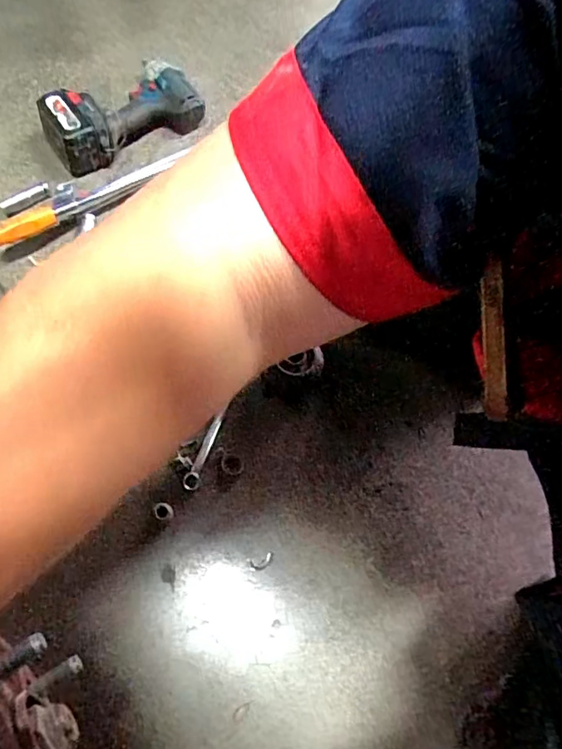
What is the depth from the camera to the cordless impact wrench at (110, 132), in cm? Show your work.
Edges: (47, 141), (194, 86)
Actual span parallel to the image plane: about 25.5 cm
Span in the image = sqrt((194 - 47)^2 + (141 - 86)^2) = 157 px
Focal length: about 530 px
Distance = focal length * actual span / span in the image = 530 * 25.5 / 157 = 86.1 cm
